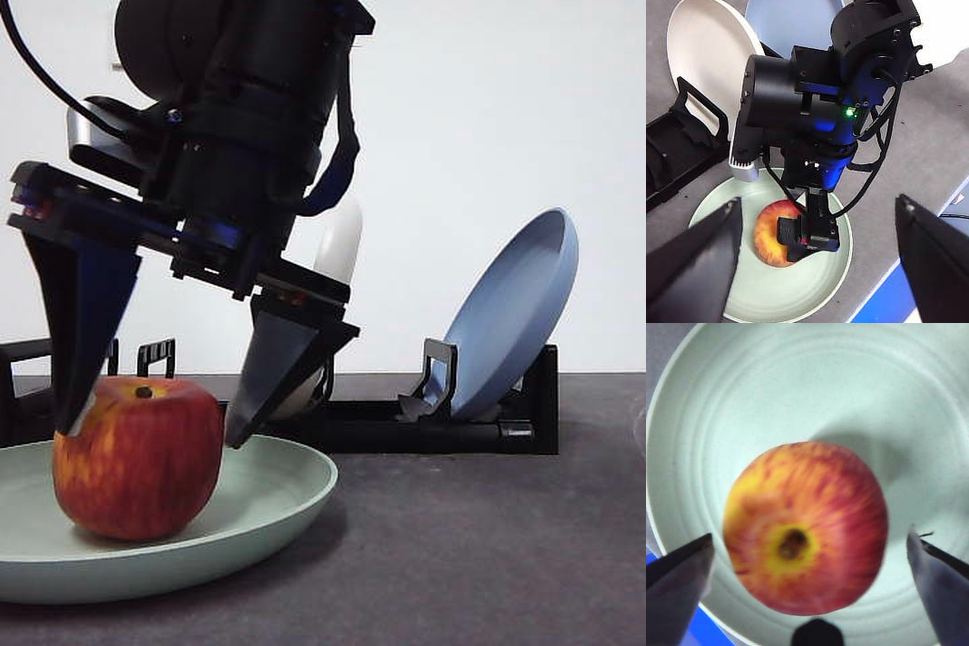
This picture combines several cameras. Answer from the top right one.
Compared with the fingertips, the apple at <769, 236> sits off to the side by 2.2 in to the left.
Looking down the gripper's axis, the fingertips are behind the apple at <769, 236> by 10.9 in.
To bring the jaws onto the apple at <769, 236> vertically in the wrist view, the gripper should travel 8.2 in down.
